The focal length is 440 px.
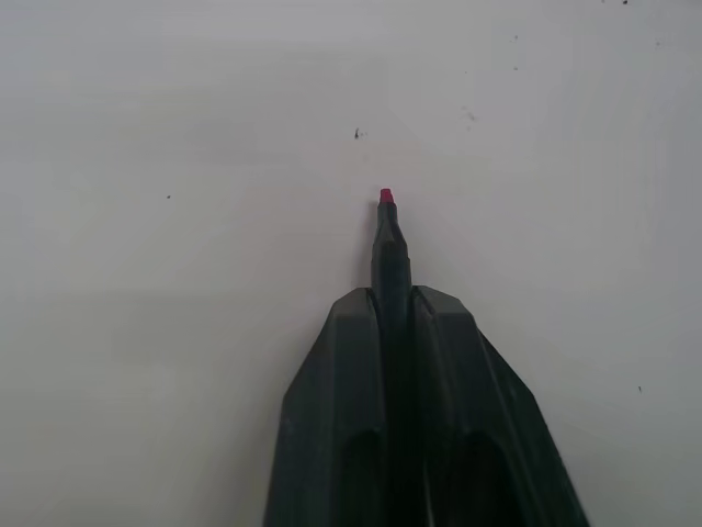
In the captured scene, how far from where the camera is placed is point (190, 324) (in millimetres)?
103

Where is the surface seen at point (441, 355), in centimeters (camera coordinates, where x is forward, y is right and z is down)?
(6.7, 1.4, 1.4)

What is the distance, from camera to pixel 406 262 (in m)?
0.092

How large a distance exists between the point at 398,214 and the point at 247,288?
44 mm

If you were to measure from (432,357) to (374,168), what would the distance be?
0.230ft

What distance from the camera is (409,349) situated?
0.266 feet

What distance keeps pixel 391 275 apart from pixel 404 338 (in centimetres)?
1.4

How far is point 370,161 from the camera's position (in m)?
0.126

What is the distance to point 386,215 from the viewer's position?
0.102 metres

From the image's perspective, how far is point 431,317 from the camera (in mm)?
75

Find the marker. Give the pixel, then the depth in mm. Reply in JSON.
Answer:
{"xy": [388, 236], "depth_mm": 95}

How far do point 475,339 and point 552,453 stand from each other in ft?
0.063

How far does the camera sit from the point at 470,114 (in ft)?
0.440

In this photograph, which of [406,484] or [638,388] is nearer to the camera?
[406,484]

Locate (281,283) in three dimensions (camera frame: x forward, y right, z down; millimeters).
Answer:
(108, -17, 5)

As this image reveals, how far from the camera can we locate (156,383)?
0.097 metres
